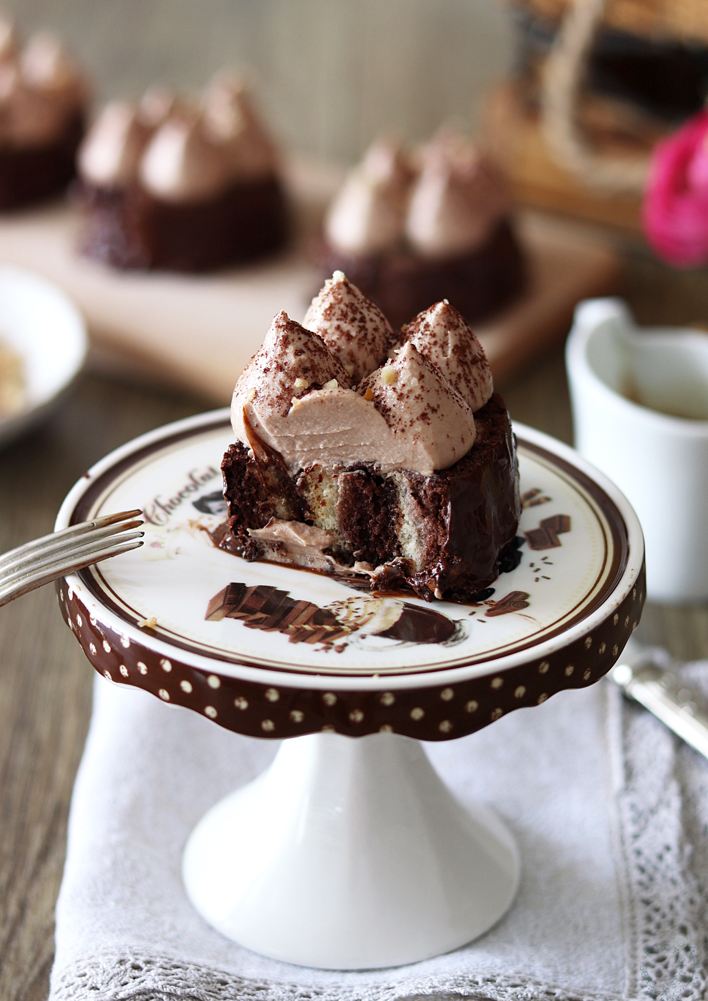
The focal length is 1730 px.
The blurred cake in background seen at <182, 181> — how wide is it in reality? Report lengths in cm. Roughly is fine. Return JSON.
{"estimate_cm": 7}
Tell me the width of the mini chocolate cake seen at <373, 451> in the real world. Report lengths in cm. Roughly is fine. Return JSON.
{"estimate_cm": 8}
what is distance of the blurred cake in background seen at <182, 181> to the camera
Report lengths in cm. Roughly is fine. Return JSON.
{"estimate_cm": 70}
